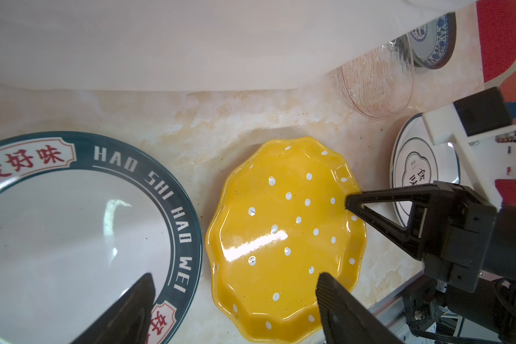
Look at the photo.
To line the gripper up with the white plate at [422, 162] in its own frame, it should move 29.2 cm to the right and 4.0 cm down.
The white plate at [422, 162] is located 36.7 cm from the end effector's fingertips.
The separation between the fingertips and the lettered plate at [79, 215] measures 13.5 cm.
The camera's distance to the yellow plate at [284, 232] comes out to 21.3 cm.
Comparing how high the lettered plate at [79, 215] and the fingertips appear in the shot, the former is higher.
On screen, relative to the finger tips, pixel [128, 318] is lower.
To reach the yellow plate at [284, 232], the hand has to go right.
